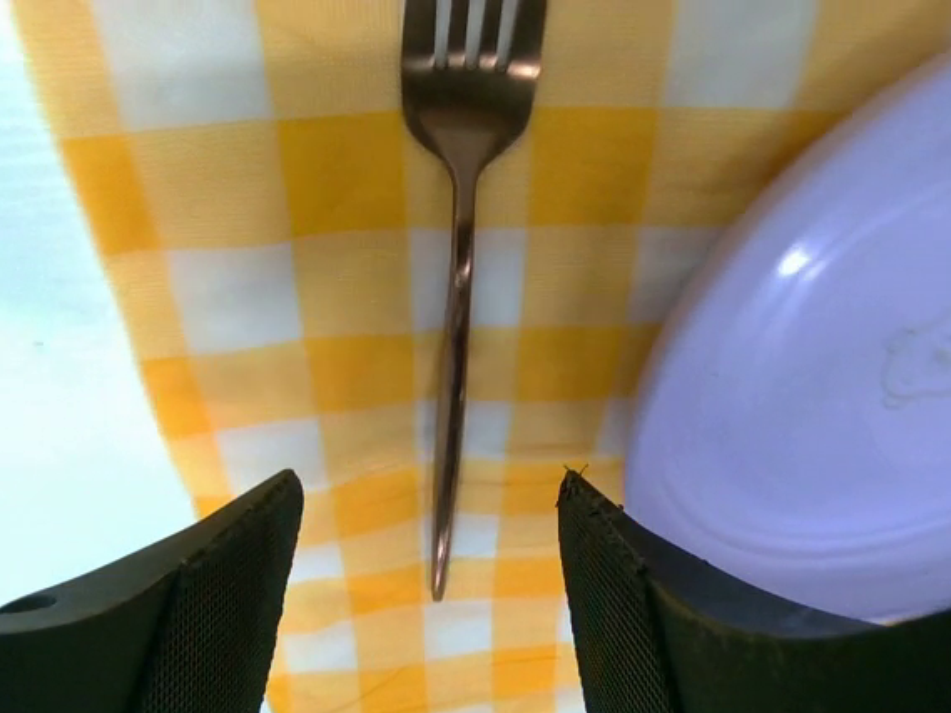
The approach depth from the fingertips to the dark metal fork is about 2 in.
